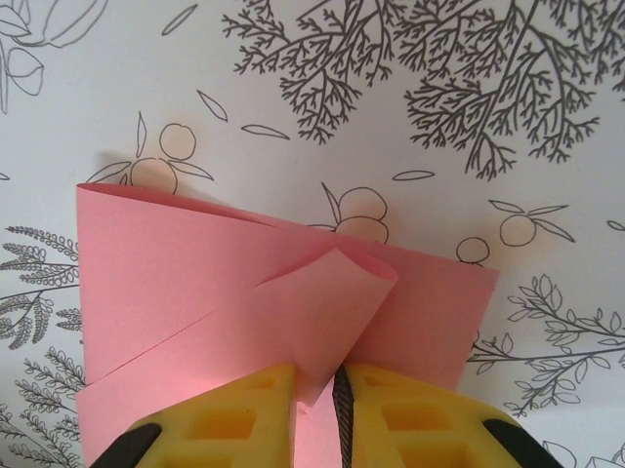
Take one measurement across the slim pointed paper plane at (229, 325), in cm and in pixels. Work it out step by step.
Physical size ≈ 9.9 cm
Edge pixels: (84, 324), (477, 329)
Size in the image = sqrt((477 - 84)^2 + (329 - 324)^2) = 393 px
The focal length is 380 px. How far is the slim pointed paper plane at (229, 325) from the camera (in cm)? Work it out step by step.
Distance from the camera = focal length * physical size / size in the image = 380 * 9.9 / 393 = 9.6 cm
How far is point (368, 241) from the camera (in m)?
0.080
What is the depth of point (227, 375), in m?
0.096
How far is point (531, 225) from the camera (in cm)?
7.3
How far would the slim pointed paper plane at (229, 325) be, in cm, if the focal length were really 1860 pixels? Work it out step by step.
Distance from the camera = focal length * physical size / size in the image = 1860 * 9.9 / 393 = 46.9 cm
